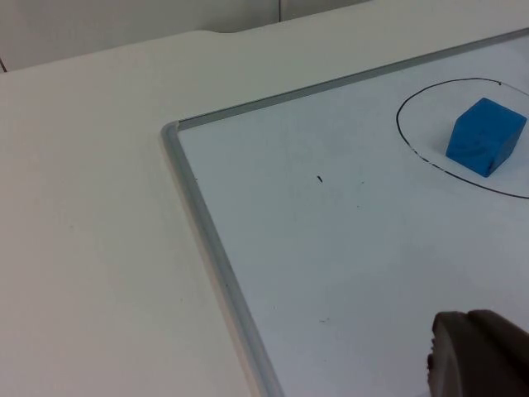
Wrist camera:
Looking at the blue cube, how wide is it?
[1] 0.10m
[2] 0.06m
2
I'd like the distance from the camera to the blue cube.
[1] 3.68m
[2] 0.97m
[3] 1.89m
[4] 0.50m
4
